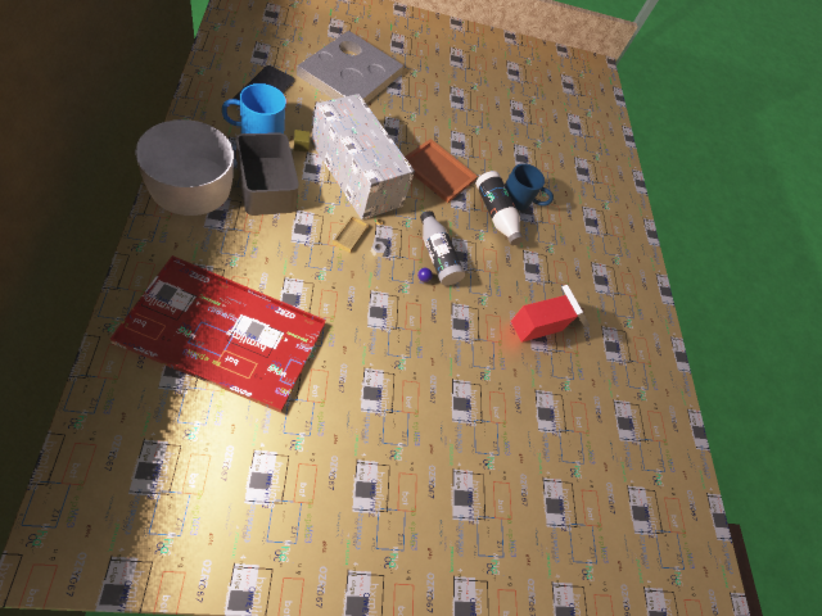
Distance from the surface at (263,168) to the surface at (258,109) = 144 mm
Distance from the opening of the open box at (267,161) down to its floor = 64 mm
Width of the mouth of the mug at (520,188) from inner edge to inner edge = 66 mm
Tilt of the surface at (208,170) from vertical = 90°
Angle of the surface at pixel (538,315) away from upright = 90°
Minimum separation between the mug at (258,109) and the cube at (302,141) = 23 mm
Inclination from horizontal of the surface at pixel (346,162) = 89°
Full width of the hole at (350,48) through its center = 55 mm
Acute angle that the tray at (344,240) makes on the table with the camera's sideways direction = 65°
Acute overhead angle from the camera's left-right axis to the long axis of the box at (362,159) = 58°
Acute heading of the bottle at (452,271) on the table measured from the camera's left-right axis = 71°
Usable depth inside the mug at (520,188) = 67 mm
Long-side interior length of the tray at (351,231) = 70 mm
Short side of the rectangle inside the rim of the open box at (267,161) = 92 mm
